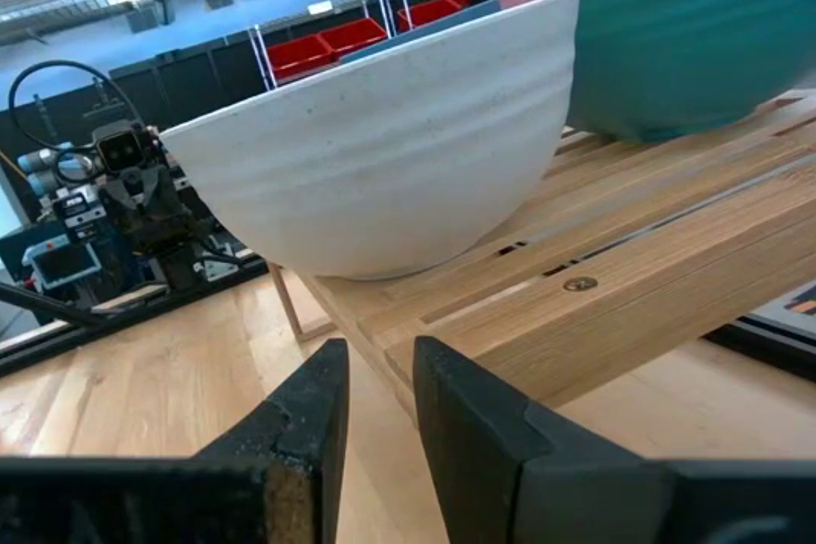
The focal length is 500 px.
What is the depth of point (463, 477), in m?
0.076
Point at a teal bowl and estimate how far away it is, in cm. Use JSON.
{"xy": [686, 55], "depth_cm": 18.5}
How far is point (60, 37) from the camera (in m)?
4.532
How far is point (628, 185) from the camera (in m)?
0.185
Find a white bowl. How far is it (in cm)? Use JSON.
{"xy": [361, 170], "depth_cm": 12.7}
